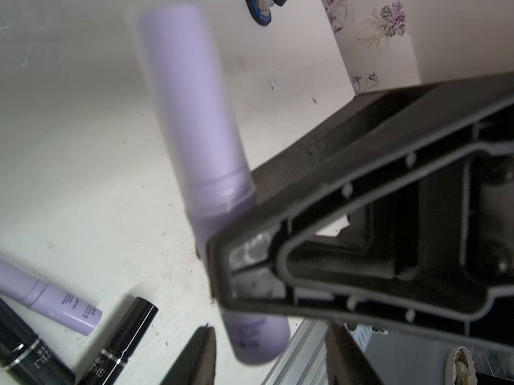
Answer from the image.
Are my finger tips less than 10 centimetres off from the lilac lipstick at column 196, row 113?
Yes
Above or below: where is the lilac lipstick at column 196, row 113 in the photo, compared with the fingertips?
Above
